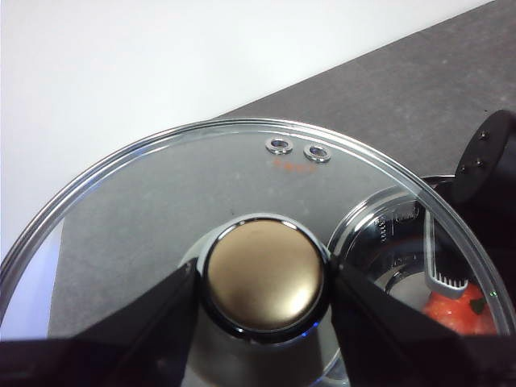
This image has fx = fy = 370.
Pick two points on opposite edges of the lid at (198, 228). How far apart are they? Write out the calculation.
True span ≈ 20.6 cm
Edges: (24, 230), (465, 225)
Apparent span = √((465 - 24)² + (230 - 225)²) = 441 px
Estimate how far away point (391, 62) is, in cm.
79.7
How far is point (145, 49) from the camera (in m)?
0.70
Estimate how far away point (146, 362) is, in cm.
8.2
